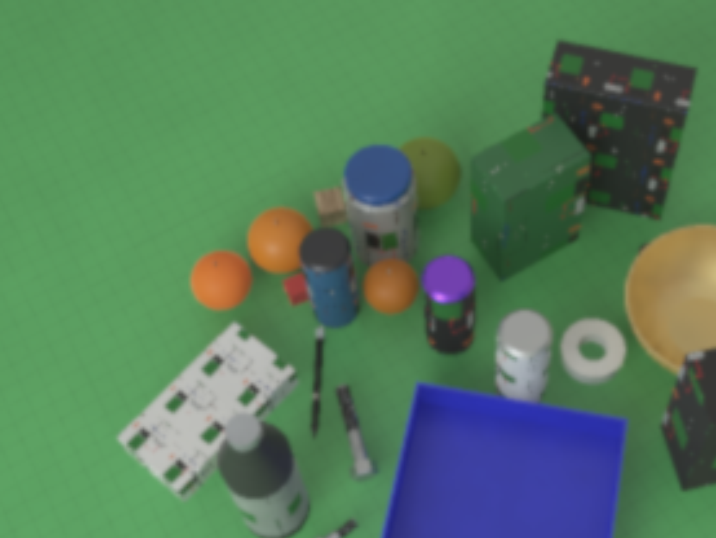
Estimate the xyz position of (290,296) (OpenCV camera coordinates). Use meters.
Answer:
(-0.072, 0.029, 1.337)

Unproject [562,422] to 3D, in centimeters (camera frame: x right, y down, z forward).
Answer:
(21.0, 15.8, 124.8)

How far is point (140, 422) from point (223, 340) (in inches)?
4.69

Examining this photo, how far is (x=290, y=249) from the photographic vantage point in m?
1.328

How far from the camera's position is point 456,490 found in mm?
1237

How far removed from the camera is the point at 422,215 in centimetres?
140.0

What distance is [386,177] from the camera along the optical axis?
125.3cm

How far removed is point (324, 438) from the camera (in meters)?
1.279

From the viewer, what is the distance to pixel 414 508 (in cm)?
123.1

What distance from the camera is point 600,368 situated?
1.269 metres

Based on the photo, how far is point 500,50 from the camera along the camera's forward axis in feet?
4.949

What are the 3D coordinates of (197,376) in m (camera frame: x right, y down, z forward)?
(-0.165, 0.111, 1.286)

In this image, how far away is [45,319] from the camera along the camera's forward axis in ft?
4.511
